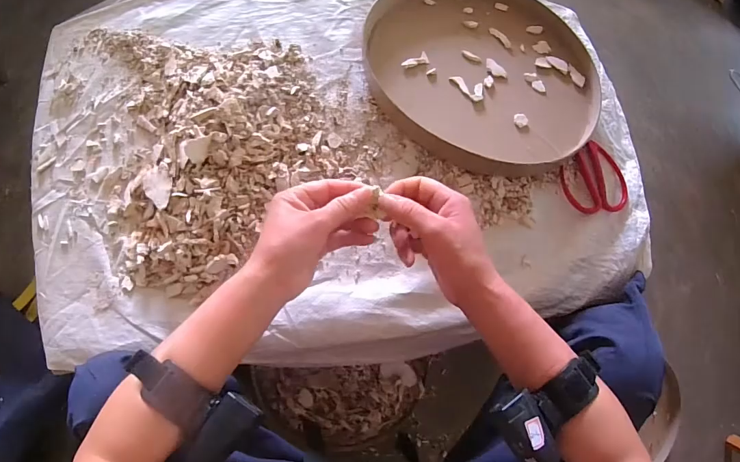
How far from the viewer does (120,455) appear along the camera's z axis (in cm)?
22.6

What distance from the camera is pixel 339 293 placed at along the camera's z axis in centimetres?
44.4

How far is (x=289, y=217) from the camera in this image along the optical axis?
0.322 metres

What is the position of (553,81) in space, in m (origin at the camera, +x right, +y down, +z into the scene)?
(0.251, -0.209, 0.508)

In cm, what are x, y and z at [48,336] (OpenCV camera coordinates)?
(-42.6, 12.4, 42.8)

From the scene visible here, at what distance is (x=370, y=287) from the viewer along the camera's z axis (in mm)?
449

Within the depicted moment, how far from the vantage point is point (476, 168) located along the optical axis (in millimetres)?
483

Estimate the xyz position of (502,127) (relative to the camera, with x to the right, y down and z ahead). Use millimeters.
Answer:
(162, -129, 485)

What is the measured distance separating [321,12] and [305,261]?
388 millimetres

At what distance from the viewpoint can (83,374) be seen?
0.967ft

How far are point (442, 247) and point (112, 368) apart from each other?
29.3 centimetres

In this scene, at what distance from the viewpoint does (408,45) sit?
512 millimetres

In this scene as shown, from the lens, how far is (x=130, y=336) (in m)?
0.427

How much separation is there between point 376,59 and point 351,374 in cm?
48.0

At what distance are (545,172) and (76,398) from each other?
562 mm

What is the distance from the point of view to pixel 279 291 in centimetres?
31.1

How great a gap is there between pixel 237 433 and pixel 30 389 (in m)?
0.641
